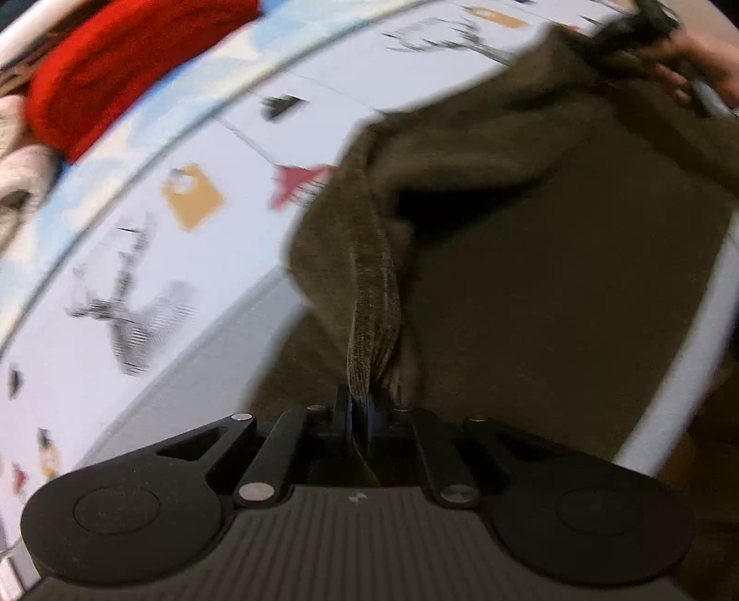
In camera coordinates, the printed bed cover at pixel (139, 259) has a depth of 35.3 centimeters.
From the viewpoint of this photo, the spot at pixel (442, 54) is 40.0 centimeters away.
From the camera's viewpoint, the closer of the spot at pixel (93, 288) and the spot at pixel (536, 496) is the spot at pixel (536, 496).
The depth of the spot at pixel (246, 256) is 31.9 centimeters.
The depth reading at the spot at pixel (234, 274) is 31.4 centimeters.
